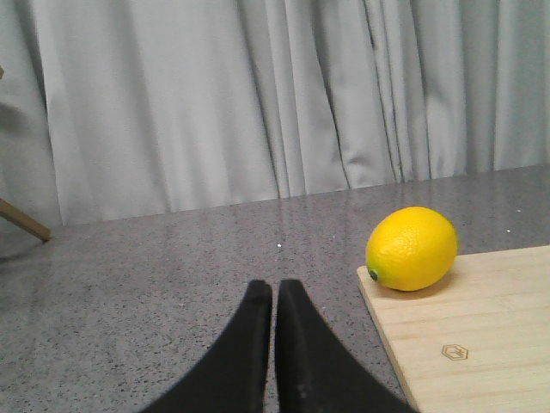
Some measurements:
[INFO] closer to camera (pixel x=286, y=264 vs pixel x=222, y=31): pixel x=286, y=264
[INFO] depth excess of pixel x=352, y=144 over pixel x=369, y=294: 353 mm
[INFO] pixel x=352, y=144 ↔ pixel x=286, y=264 distance: 309 mm
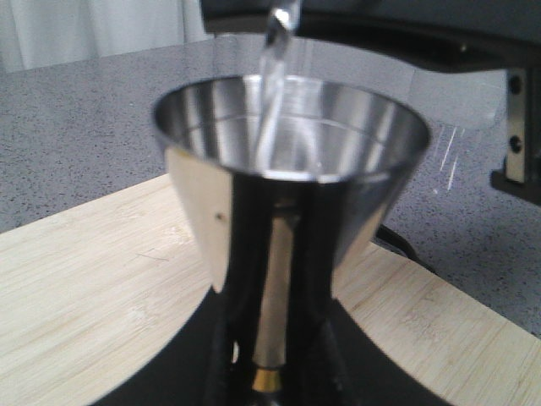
[INFO] closer to camera (pixel x=321, y=133 vs pixel x=337, y=313): pixel x=337, y=313
[INFO] depth excess of pixel x=124, y=284 over pixel x=174, y=370: 165 mm
[INFO] pixel x=321, y=133 ↔ pixel x=185, y=45 distance: 617 mm
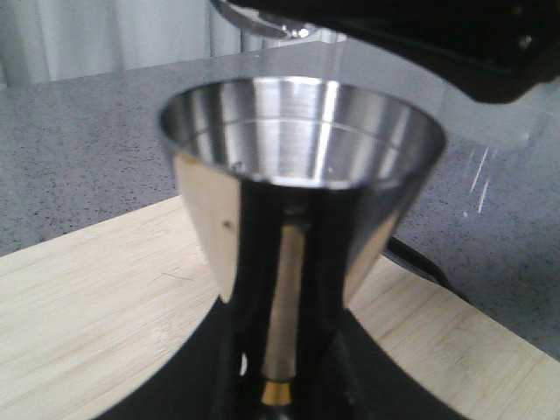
[INFO] closer to camera (pixel x=167, y=254 vs pixel x=290, y=143): pixel x=290, y=143
[INFO] depth excess of pixel x=444, y=374 over pixel x=251, y=358: 138 mm
[INFO] pixel x=113, y=245 ↔ pixel x=167, y=254 distance: 35 mm
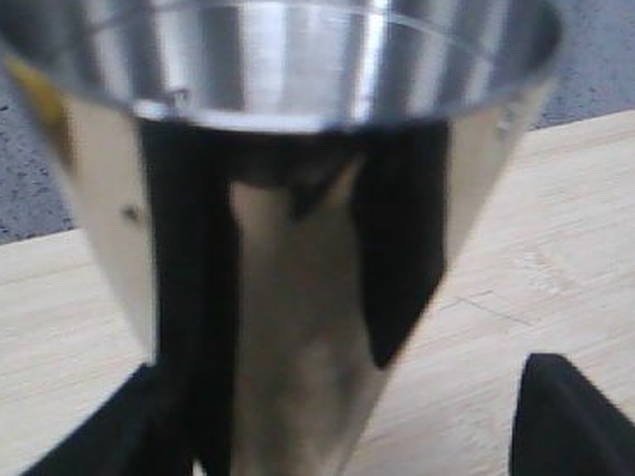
[INFO] closer to camera (pixel x=531, y=422 vs pixel x=45, y=179): pixel x=531, y=422
[INFO] depth excess of pixel x=442, y=437 over pixel x=84, y=91: 131 mm
[INFO] pixel x=444, y=394 ↔ pixel x=84, y=91 distance: 153 mm
